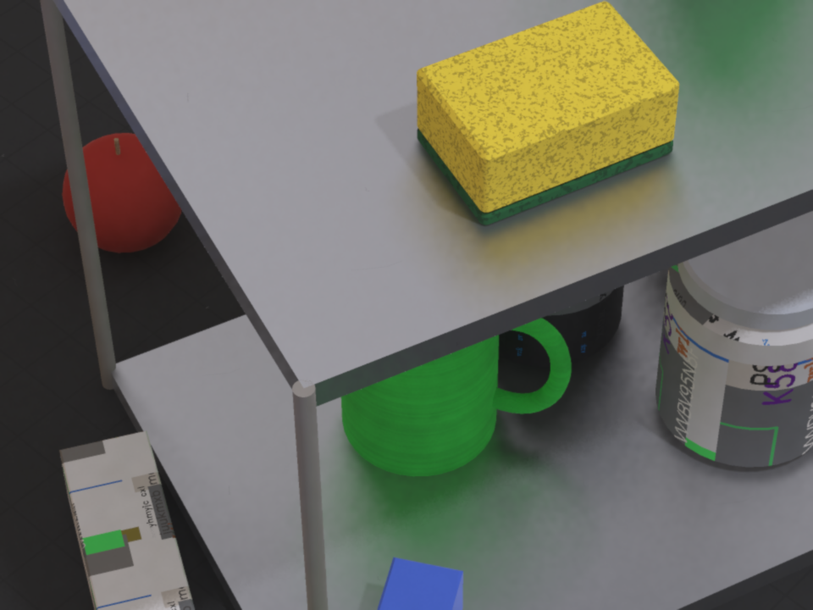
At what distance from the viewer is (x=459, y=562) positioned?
1.16 meters

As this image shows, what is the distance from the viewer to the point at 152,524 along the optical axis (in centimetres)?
113.9

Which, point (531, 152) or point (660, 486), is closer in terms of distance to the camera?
point (531, 152)

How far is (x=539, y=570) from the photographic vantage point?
3.785ft

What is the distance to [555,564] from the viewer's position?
1.16 m

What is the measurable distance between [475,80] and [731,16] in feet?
0.46

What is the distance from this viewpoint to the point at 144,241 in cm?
128.4

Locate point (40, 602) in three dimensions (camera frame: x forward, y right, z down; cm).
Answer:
(116.0, -17.6, 14.3)

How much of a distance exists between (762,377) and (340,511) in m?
0.21

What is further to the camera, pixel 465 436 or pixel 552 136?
pixel 465 436

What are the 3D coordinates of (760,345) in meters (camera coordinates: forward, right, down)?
(1.117, 0.164, 0.019)

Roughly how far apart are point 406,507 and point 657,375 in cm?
14.3

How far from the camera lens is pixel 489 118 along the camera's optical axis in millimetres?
923

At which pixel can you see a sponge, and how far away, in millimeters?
(545, 111), 925 millimeters

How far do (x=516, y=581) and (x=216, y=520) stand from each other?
0.15 metres

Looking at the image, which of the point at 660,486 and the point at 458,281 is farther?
the point at 660,486

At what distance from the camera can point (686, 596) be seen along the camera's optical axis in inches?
45.01

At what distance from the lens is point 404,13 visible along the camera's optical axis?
3.344ft
